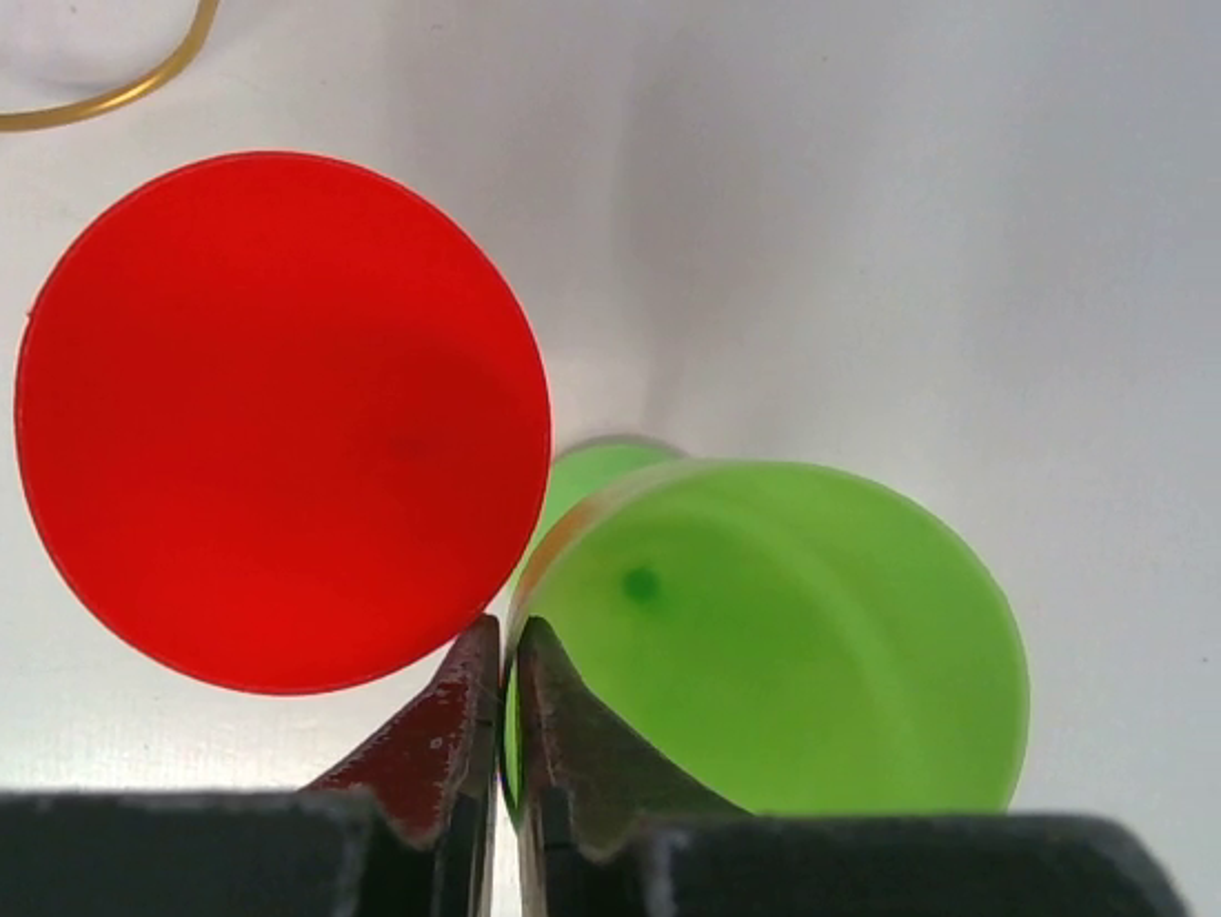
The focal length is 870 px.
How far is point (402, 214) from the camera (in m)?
0.129
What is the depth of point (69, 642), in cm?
30.7
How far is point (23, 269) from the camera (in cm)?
29.4
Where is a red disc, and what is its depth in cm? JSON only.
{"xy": [285, 405], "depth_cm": 13.6}
